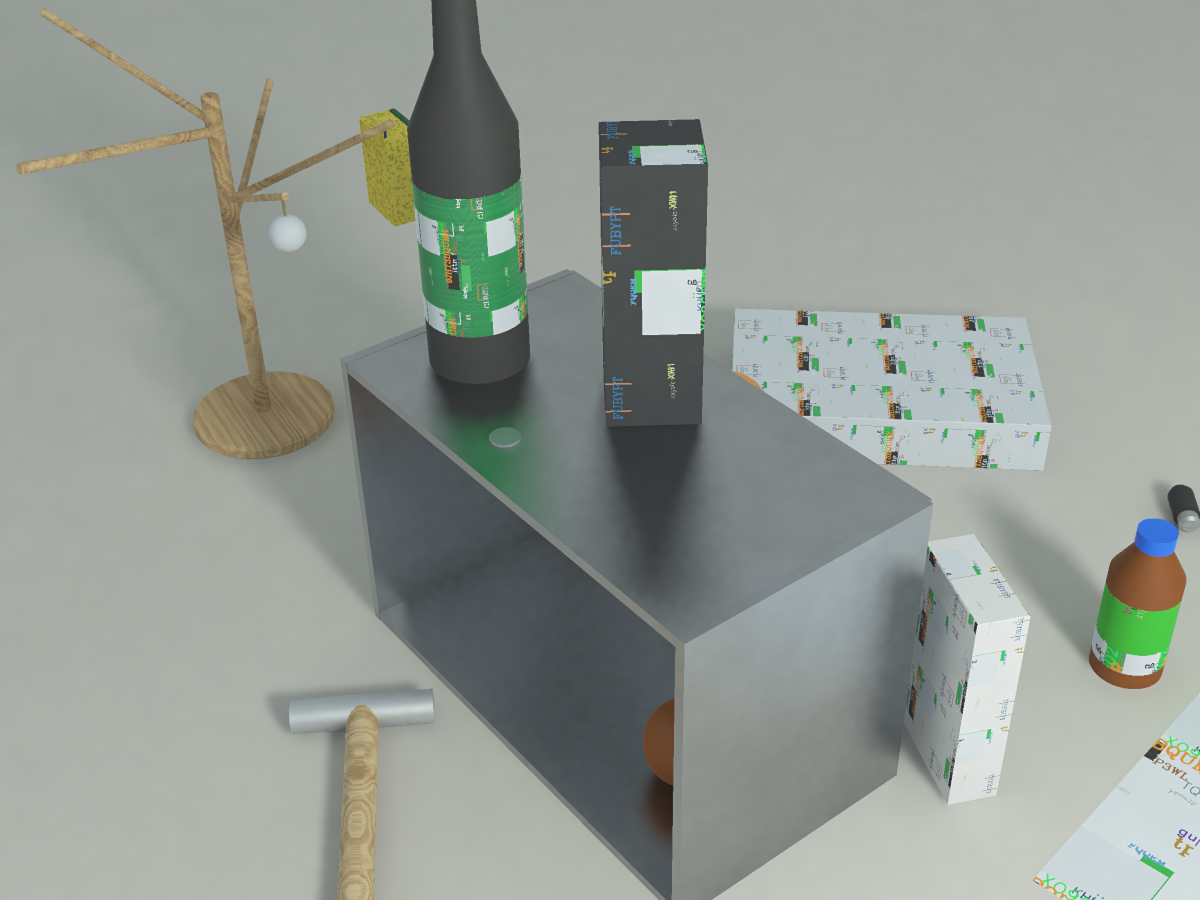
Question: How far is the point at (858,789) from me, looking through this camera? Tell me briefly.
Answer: Its depth is about 1.16 metres.

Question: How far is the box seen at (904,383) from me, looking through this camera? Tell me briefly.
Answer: Its depth is about 1.52 metres.

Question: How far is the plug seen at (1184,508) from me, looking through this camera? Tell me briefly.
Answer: Its depth is about 1.41 metres.

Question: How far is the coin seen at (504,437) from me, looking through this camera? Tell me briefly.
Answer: Its depth is about 1.10 metres.

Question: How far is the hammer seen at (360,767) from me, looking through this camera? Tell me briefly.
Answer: Its depth is about 1.17 metres.

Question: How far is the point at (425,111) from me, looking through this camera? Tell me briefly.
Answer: Its depth is about 1.05 metres.

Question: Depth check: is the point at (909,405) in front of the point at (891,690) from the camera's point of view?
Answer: No

